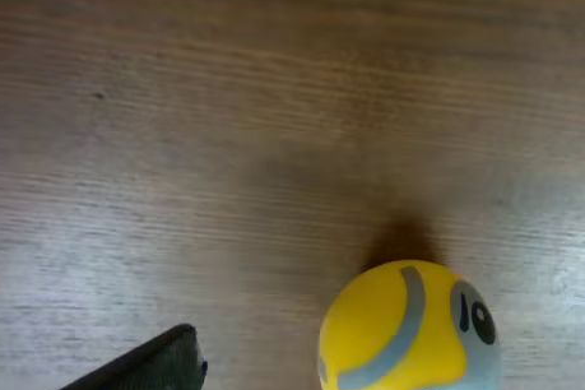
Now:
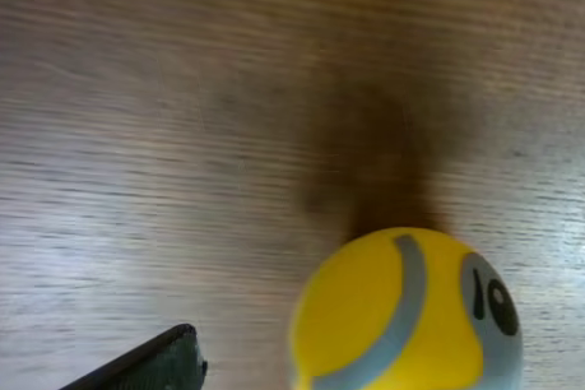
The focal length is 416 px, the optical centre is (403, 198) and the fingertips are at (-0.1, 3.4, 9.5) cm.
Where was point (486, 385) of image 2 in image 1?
[469, 380]
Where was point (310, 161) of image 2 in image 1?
[335, 207]
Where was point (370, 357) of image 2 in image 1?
[380, 358]
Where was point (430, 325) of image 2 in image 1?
[426, 335]
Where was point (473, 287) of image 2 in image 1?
[460, 307]
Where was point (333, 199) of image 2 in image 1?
[354, 236]
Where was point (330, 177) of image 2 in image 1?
[351, 220]
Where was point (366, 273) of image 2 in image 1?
[380, 295]
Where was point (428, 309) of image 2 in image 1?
[426, 322]
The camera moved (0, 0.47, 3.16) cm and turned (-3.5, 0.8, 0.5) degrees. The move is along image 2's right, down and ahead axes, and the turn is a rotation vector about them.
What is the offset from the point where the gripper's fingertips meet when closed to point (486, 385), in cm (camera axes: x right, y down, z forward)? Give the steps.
Match in image 1: (469, 380)
Lens distortion: small
Corrected for the turn = (469, 380) rotated by (3.5, -0.8, -0.5) degrees = (463, 350)
Parallax in y = 350 - 385 = -35 px
Pixels from centre = 350 - 198 = 152 px
Depth = (focal length × move down - pixels from centre × move ahead) / parallax = (416 × 0.47 - 152 × 3.16) / (-35) = (195.52 - 480.32) / (-35) = -284.8 / (-35) = 8.1 cm
Right of the camera = (x - centre x) × depth / focal length = (486 - 403) × 8.1 / 416 = 1.6 cm
Down from the camera = (y - centre y) × depth / focal length = (385 - 198) × 8.1 / 416 = 3.6 cm
From the fingertips = (right, down, depth) - fingertips = (1.6, 3.6, 8.1) - (-0.1, 3.4, 9.5) = (1.7, 0.2, -1.4) cm
Between the fingers? yes
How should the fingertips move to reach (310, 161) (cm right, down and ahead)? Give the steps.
Match in image 1: (335, 207)
Lens distortion: small
Corrected for the turn = (335, 207) rotated by (3.5, -0.8, -0.5) degrees = (329, 182)
Parallax in y = 182 - 161 = 21 px
Pixels from centre = 182 - 198 = -16 px
Depth = (focal length × move down - pixels from centre × move ahead) / parallax = (416 × 0.47 - (-16) × 3.16) / 21 = (195.52 - (-50.56)) / 21 = 246.08 / 21 = 11.7 cm
Right of the camera = (x - centre x) × depth / focal length = (310 - 403) × 11.7 / 416 = -2.6 cm
Down from the camera = (y - centre y) × depth / focal length = (161 - 198) × 11.7 / 416 = -1.0 cm
From the fingertips = (right, down, depth) - fingertips = (-2.6, -1.0, 11.7) - (-0.1, 3.4, 9.5) = (-2.5, -4.4, 2.2) cm
Between the fingers? no
